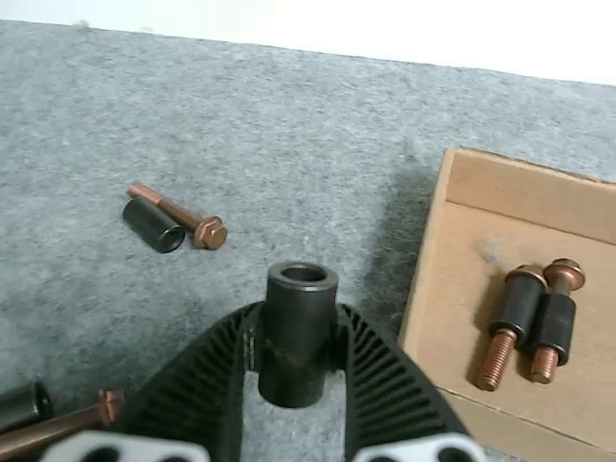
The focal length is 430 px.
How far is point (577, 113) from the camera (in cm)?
38.6
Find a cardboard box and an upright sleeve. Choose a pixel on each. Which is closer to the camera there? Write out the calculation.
Cardboard box: at (482, 179), depth ≈ 26.4 cm
Upright sleeve: at (299, 294), depth ≈ 11.4 cm
Comparison: 11.4 < 26.4
Answer: upright sleeve
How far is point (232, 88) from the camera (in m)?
0.364
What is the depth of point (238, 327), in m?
0.113
